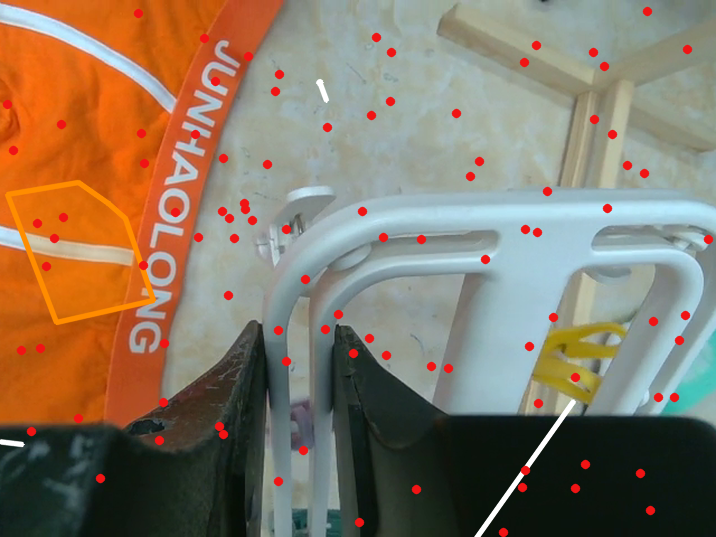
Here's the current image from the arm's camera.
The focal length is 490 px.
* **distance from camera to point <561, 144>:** 39.8 cm.
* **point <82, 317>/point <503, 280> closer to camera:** Point <503, 280>.
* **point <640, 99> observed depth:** 39.6 cm.
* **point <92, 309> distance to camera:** 25.5 cm.
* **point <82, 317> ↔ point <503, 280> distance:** 23.1 cm.
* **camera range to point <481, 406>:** 14.7 cm.
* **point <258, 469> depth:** 11.2 cm.
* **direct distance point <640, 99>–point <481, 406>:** 35.5 cm.
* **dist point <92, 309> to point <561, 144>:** 36.0 cm.
